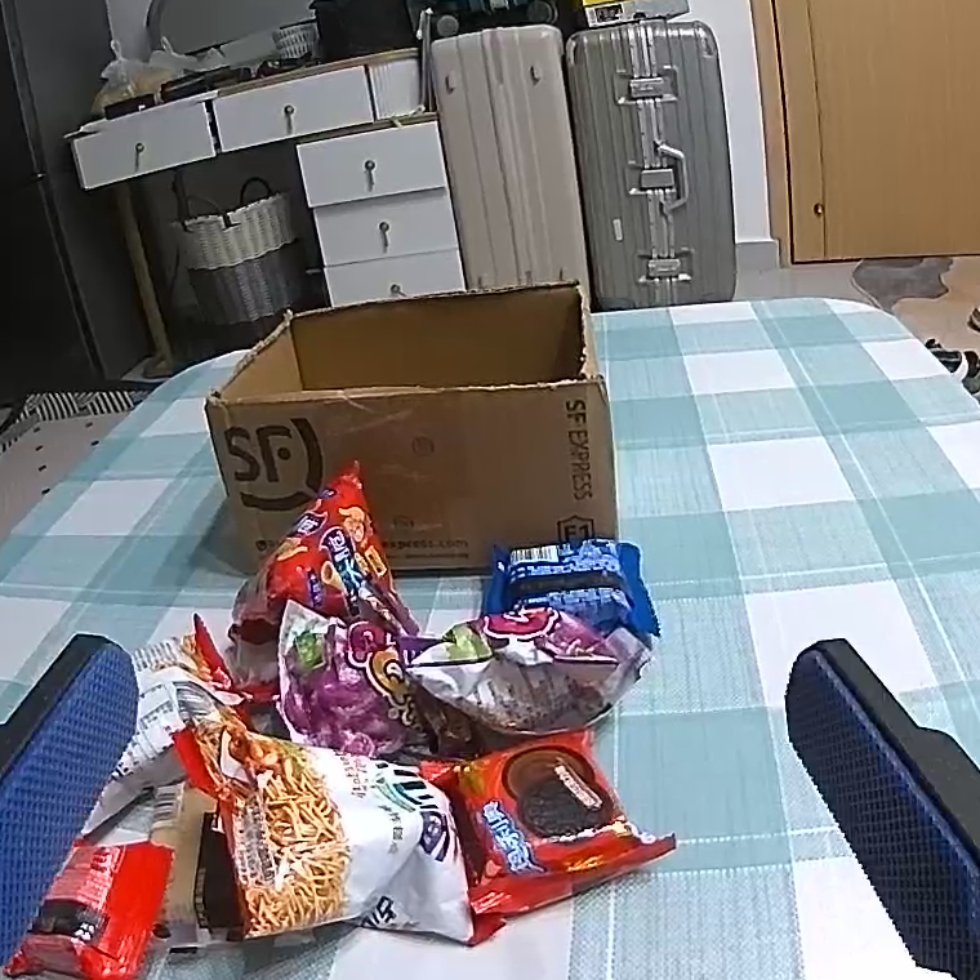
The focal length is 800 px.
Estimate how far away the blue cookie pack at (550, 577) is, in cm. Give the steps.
Actual size ~ 7.5 cm
Opposite edges: (489, 566), (649, 596)
Apparent size = sqrt((649 - 489)**2 + (596 - 566)**2) = 163 px
Distance from the camera = focal length * actual size / apparent size = 800 * 7.5 / 163 = 36.8 cm
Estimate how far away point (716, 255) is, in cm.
172.6
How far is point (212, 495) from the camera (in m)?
0.519
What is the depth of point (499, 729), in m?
0.279
